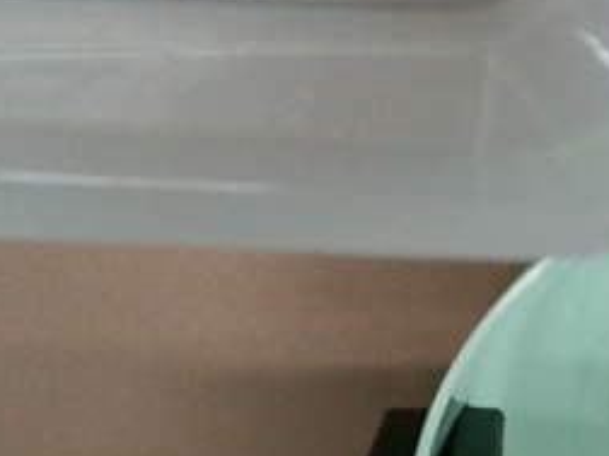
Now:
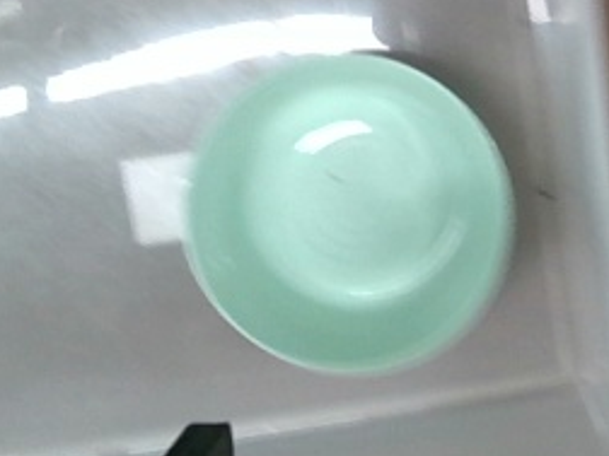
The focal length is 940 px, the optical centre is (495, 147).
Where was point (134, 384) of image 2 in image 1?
out of view
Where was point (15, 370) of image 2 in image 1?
out of view
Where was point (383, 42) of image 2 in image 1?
out of view
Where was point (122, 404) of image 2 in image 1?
out of view
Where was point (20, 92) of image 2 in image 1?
out of view
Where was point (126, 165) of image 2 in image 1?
out of view
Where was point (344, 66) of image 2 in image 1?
out of view
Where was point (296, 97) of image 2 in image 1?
out of view
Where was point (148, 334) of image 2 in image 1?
out of view
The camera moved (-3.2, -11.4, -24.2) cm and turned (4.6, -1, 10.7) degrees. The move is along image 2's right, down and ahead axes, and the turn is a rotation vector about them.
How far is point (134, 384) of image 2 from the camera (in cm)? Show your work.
Same point in image 1: out of view, so can't triangulate
Depth ≈ 39.5 cm
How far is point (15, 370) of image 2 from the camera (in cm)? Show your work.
Same point in image 1: out of view, so can't triangulate
Depth ≈ 39.1 cm
